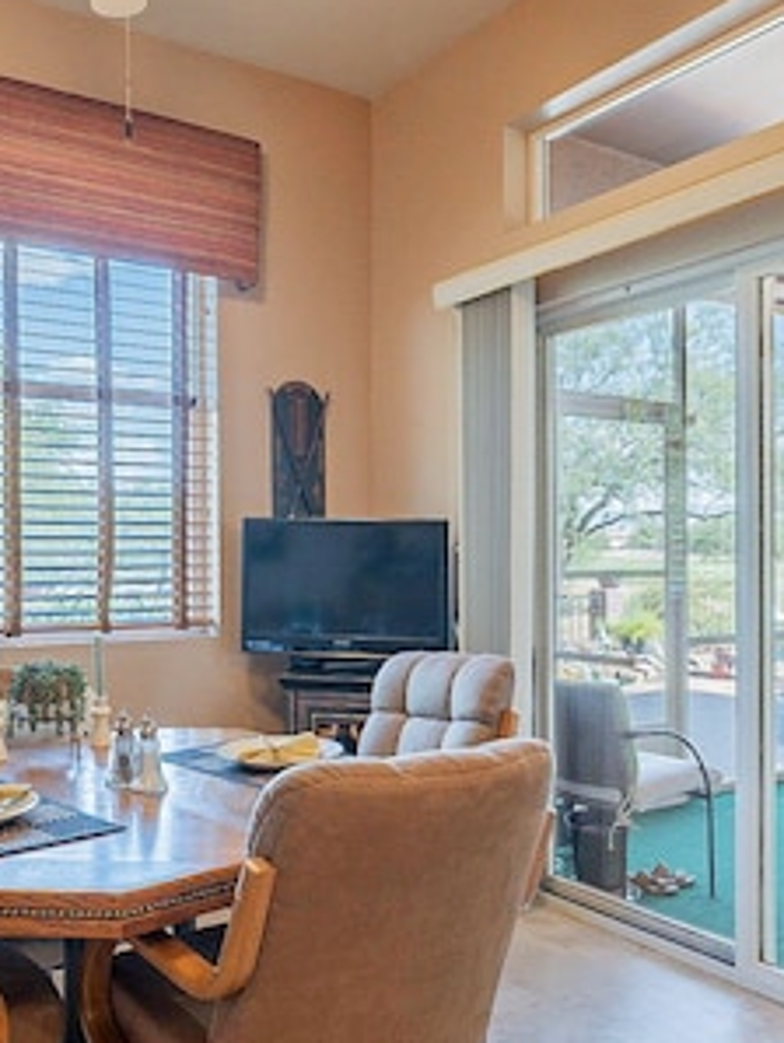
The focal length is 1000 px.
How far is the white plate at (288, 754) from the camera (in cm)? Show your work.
Edge pixels: (225, 759), (340, 745)
Real size ≈ 28.7 cm
Apparent size = √((340 − 225)² + (759 − 745)²) = 116 px
Depth = focal length × real size / apparent size = 1000 × 28.7 / 116 = 247.4 cm
